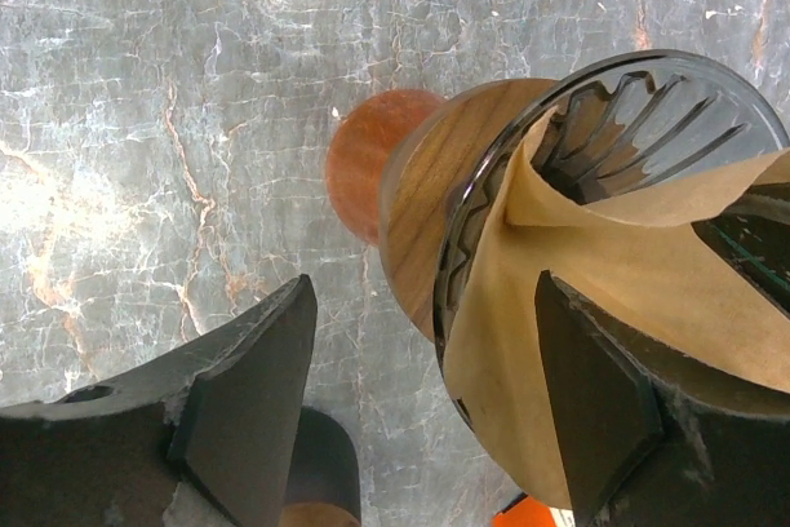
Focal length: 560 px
TCP to the brown paper coffee filter at (617, 246) along tool axis = 0.4 in
hand lateral shift for the brown paper coffee filter at (617, 246) = Right: 2.1 in
